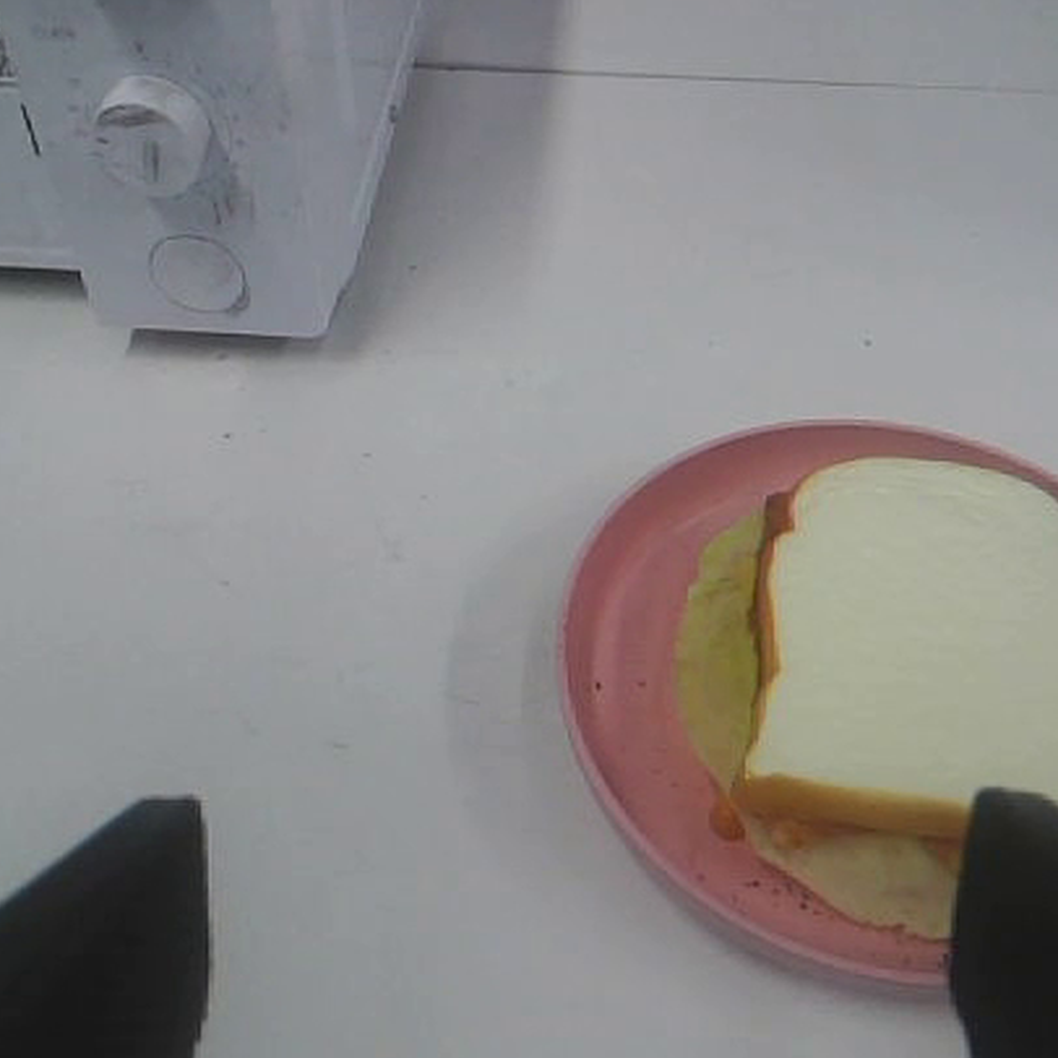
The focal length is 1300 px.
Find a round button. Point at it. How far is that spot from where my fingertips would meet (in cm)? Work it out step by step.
Where the fingertips would meet: pixel (585, 885), depth ≈ 12.0 cm
Round button: pixel (199, 274), depth ≈ 50.4 cm
Forward = object depth − fingertip depth = 50.4 − 12.0 = 38.4 cm
Right of the fingertips ≈ -14.9 cm
Down from the fingertips ≈ -13.7 cm
Distance = √(forward² + right² + down²) = √(38.4² + (-14.9)² + (-13.7)²) = 43.4 cm
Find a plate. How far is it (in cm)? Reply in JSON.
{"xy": [626, 592], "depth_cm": 44.4}
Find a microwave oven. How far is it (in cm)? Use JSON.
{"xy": [170, 136], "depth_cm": 44.3}
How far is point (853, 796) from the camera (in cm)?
35.4
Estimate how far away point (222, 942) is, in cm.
37.0
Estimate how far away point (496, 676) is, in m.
0.433
